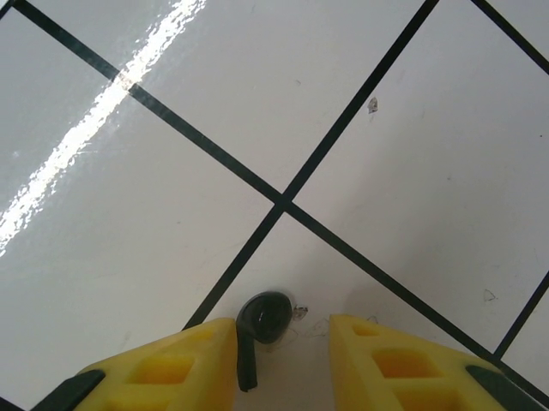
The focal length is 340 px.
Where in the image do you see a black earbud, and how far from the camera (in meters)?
(262, 319), 0.103 meters

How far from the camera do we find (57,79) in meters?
0.100

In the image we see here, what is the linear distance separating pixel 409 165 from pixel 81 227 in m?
0.109

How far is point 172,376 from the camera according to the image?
72mm

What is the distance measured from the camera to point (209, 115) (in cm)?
10.7

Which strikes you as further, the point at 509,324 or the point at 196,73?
the point at 509,324

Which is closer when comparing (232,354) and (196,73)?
(232,354)

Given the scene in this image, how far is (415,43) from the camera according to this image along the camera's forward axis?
117 mm

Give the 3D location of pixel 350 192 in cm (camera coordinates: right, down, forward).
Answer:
(2.6, -0.6, 11.5)

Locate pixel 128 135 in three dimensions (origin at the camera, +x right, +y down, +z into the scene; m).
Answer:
(-0.045, -0.023, 0.104)

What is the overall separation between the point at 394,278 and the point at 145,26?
0.116 metres

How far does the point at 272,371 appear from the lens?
11.3 centimetres

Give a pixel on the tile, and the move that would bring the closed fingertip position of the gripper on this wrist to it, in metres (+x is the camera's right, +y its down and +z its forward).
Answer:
(386, 154), offset (0.036, -0.053, 0.023)

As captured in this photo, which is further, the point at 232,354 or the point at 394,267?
the point at 394,267

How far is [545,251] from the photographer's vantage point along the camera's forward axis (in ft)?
0.418

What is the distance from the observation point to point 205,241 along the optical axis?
0.108 meters

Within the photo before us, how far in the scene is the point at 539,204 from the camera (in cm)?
12.6

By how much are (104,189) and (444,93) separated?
0.119 m

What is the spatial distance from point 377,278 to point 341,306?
0.052ft
